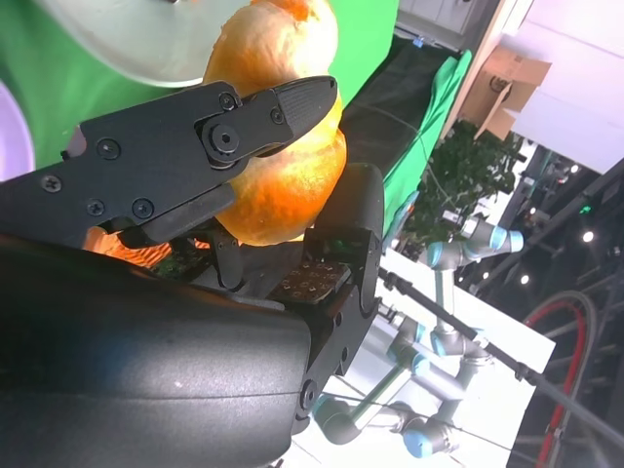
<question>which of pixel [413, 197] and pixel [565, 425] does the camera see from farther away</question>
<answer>Pixel [565, 425] lies farther out.</answer>
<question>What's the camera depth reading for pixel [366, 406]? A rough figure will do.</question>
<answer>About 1.4 meters from the camera.</answer>
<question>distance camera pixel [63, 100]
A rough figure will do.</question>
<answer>It's 0.3 meters away.</answer>
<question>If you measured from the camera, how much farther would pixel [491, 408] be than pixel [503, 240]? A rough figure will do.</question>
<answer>It's 0.6 meters farther away.</answer>
